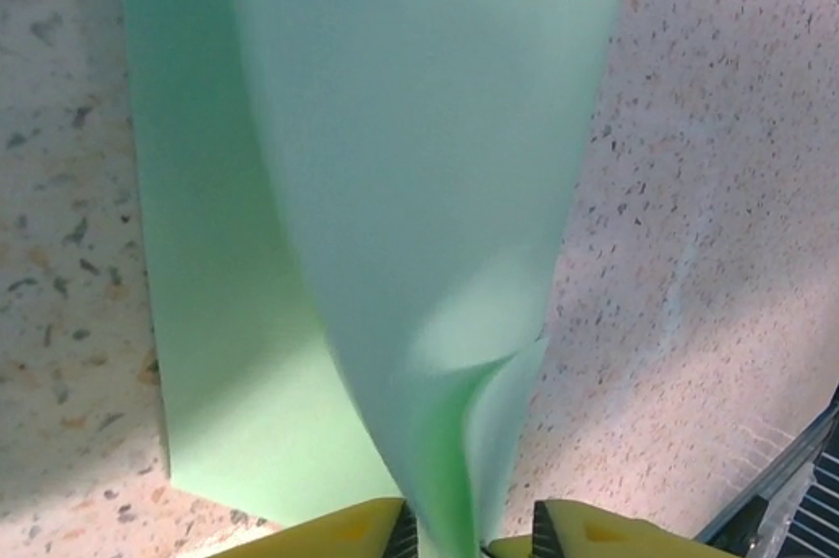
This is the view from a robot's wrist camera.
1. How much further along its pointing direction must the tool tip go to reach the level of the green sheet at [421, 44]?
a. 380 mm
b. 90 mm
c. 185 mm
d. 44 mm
d
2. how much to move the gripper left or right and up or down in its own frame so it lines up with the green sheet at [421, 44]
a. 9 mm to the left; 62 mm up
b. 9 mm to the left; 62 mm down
a
